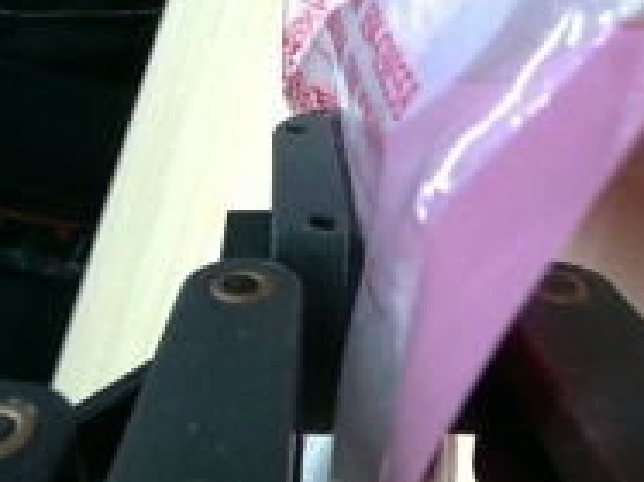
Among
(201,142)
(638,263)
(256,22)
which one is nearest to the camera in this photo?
(638,263)

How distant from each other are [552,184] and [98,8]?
5.938 ft

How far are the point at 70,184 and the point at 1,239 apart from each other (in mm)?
205

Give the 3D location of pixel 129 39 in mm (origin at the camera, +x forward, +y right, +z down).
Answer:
(1755, -464, -485)

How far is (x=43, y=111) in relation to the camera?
5.632ft

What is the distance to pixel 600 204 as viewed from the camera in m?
0.177

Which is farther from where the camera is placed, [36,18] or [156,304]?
[36,18]

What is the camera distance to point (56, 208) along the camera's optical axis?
182.8cm

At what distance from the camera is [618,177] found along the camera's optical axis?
6.87 inches

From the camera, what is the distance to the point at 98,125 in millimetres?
1764

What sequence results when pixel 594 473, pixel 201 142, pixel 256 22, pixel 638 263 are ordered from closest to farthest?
1. pixel 594 473
2. pixel 638 263
3. pixel 256 22
4. pixel 201 142

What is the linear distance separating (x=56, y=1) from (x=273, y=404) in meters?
1.814

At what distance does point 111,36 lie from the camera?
1.741 metres

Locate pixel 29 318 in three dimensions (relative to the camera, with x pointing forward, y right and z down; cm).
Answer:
(153.0, -59.7, 15.6)

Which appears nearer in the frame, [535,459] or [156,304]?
[535,459]

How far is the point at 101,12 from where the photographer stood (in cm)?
168.1

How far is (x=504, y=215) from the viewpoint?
62mm

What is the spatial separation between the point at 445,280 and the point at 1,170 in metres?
1.864

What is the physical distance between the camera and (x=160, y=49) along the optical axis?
1.645 ft

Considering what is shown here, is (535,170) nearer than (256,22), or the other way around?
(535,170)

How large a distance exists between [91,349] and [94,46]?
140.1cm

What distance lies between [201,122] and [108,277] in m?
0.147

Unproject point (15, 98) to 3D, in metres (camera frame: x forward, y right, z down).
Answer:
(1.686, -0.706, -0.330)
